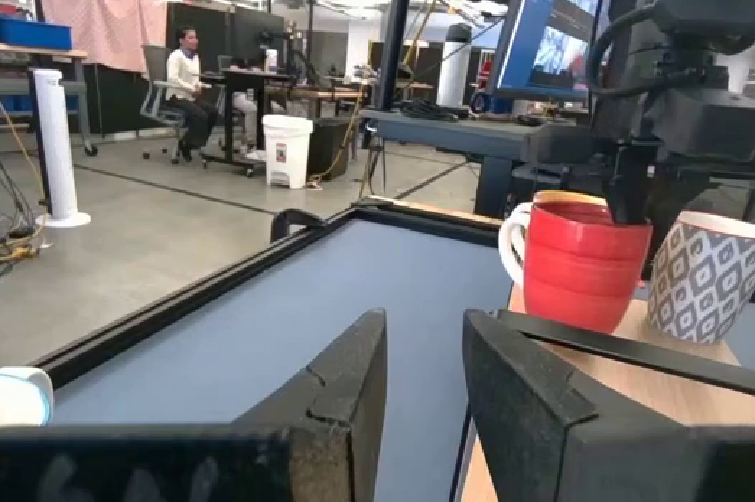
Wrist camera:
1. In the frame, is the grey-patterned mug seen at (x=715, y=251) right or left of the jaws?
right
2. Which way should the gripper move sideways to line up with the red mug seen at (x=573, y=261), left or right?
right
3. If the gripper travels 20 inches the way it's pointing, do its fingertips stop short of the point level with the grey-patterned mug seen at (x=715, y=251)?
no
4. Along the gripper's pointing axis, does a displacement of 20 inches bring the fingertips beyond the plane level with the red mug seen at (x=573, y=261)?
yes
